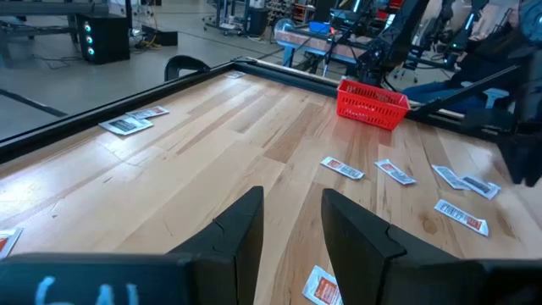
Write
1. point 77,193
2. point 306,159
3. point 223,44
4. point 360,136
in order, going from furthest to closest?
point 223,44 > point 360,136 > point 306,159 > point 77,193

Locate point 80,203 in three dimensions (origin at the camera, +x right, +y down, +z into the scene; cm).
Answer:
(-19.8, 5.0, 28.0)

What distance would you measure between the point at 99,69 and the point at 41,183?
297.2 cm

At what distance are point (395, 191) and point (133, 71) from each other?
3.03 metres

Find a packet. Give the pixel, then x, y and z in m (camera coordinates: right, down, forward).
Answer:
(320, 287), at (0.042, 0.117, 0.242)

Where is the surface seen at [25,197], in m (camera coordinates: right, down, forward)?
(-0.252, 0.043, 0.276)

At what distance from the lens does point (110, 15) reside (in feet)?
9.16

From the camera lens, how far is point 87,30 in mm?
2673

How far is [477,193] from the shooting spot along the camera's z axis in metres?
0.43

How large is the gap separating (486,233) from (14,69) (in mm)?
3340

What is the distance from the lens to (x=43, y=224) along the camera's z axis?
25.2 cm

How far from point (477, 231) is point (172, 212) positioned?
37.3 centimetres

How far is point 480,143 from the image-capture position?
624 mm

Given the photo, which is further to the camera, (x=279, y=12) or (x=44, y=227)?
(x=279, y=12)

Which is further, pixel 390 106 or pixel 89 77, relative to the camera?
pixel 89 77

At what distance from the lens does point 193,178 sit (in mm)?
342

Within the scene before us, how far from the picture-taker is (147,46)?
3563 mm

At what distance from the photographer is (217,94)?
1.956 feet
